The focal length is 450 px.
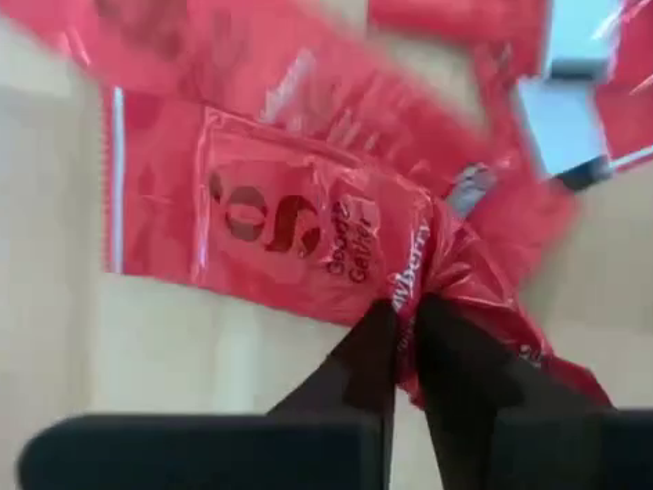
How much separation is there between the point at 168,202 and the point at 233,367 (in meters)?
0.049

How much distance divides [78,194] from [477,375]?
11.3 cm

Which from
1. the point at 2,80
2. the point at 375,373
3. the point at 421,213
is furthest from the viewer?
the point at 2,80

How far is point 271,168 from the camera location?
107 millimetres

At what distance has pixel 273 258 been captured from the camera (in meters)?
0.112

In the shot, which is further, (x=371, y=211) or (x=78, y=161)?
(x=78, y=161)

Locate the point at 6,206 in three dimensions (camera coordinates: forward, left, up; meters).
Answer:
(0.130, 0.087, 0.010)

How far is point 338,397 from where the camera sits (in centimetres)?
6.1

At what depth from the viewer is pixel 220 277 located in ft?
0.386

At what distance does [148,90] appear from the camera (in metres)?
0.111

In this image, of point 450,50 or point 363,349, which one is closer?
point 363,349

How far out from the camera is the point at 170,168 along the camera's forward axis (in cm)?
11.3

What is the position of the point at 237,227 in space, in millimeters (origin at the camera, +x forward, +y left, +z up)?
(112, 22, 4)

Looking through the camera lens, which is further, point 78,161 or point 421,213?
point 78,161

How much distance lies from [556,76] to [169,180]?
0.095 m

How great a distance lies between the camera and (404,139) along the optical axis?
0.106 meters

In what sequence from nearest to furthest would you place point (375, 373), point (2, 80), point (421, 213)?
point (375, 373)
point (421, 213)
point (2, 80)

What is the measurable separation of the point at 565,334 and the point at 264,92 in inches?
3.88

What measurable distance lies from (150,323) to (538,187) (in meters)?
0.109

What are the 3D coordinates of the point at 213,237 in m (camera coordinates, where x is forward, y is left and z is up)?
(0.115, 0.028, 0.002)

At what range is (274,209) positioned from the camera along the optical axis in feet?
0.356

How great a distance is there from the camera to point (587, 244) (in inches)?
4.30

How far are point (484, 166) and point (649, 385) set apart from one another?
0.254ft
